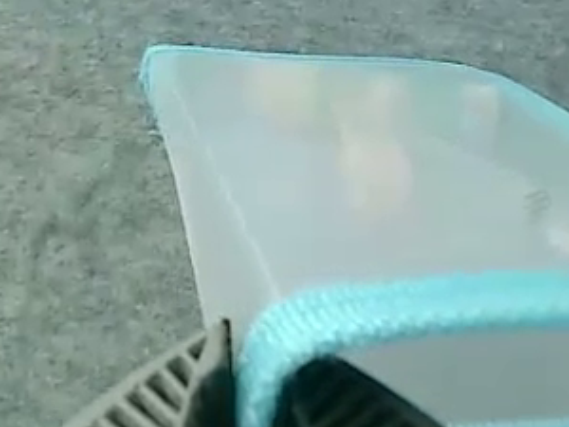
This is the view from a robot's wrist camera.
Operator: If I'm looking through this camera, how far away is the spot at pixel column 126, row 298 in centimetres?
Robot: 22.6 cm
Operator: In this picture, how far from the camera is the spot at pixel column 2, row 63 in centimetres?
Robot: 27.3 cm
Operator: Where along the depth axis is the spot at pixel column 59, row 226, counting from the camera in centimetres?
Robot: 23.8 cm
Operator: Tell me how far into the scene the spot at pixel column 321, row 348 sits, measured from the camera. (Unit: centimetres)
Robot: 11.2 cm
Operator: How far does the spot at pixel column 423, row 424 lie from the point of view of this shot in centimetres?
Robot: 10.2 cm
Operator: the camera and the spot at pixel column 554, row 69 less than 60 cm apart?
Robot: yep
Operator: depth of the spot at pixel column 363, row 302
(Unit: centimetres)
Robot: 11.7 cm
Operator: So how far is the spot at pixel column 126, row 298 from the spot at pixel column 2, row 63 in centimetres?
Robot: 9.5 cm
